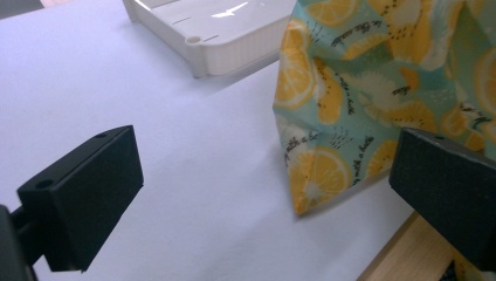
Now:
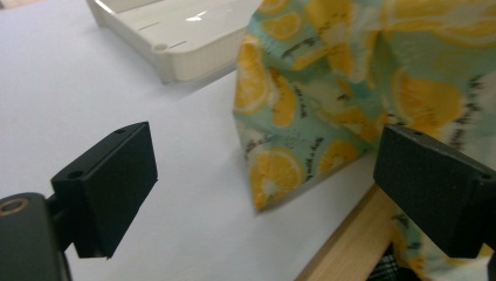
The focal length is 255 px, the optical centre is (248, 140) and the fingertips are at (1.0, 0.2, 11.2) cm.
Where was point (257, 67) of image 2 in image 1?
[303, 56]
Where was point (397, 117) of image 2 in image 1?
[477, 112]
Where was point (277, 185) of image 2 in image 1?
[321, 189]
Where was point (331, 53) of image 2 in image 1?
[396, 37]
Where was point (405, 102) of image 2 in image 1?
[492, 93]
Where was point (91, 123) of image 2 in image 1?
[122, 117]
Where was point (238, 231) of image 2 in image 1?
[275, 237]
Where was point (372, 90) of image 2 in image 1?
[449, 79]
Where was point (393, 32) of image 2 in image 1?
[483, 5]
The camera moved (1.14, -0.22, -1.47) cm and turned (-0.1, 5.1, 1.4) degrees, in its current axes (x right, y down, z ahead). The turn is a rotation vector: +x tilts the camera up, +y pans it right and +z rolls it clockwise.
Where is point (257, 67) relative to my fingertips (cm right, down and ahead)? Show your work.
In image 1: (303, 56)
Lens distortion: small
Without the rotation = (303, 56) rotated by (0.1, -5.1, -1.4) degrees = (278, 56)
Shift in x = 278 − 257 = 21 px
Pixels from centre = 278 − 248 = 30 px
Depth = (focal length × move right − pixels from centre × move ahead) / shift = (255 × 1.14 − 30 × (-1.47)) / 21 = (290.7 − (-44.1)) / 21 = 334.8 / 21 = 15.9 cm
Right of the camera = (x − centre x) × depth / focal length = (257 − 248) × 15.9 / 255 = 0.6 cm
Down from the camera = (y − centre y) × depth / focal length = (67 − 140) × 15.9 / 255 = -4.6 cm
Offset = (right, down, depth) − fingertips = (0.6, -4.6, 15.9) − (1.0, 0.2, 11.2) = (-0.4, -4.8, 4.7) cm
Between the fingers? no
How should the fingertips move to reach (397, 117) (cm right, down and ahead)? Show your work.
In image 1: (477, 112)
Lens distortion: small
Without the rotation = (477, 112) rotated by (0.1, -5.1, -1.4) degrees = (438, 109)
Shift in x = 438 − 397 = 41 px
Pixels from centre = 438 − 248 = 190 px
Depth = (focal length × move right − pixels from centre × move ahead) / shift = (255 × 1.14 − 190 × (-1.47)) / 41 = (290.7 − (-279.3)) / 41 = 570 / 41 = 13.9 cm
Right of the camera = (x − centre x) × depth / focal length = (397 − 248) × 13.9 / 255 = 8.1 cm
Down from the camera = (y − centre y) × depth / focal length = (117 − 140) × 13.9 / 255 = -1.3 cm
Offset = (right, down, depth) − fingertips = (8.1, -1.3, 13.9) − (1.0, 0.2, 11.2) = (7.1, -1.5, 2.7) cm
Between the fingers? no
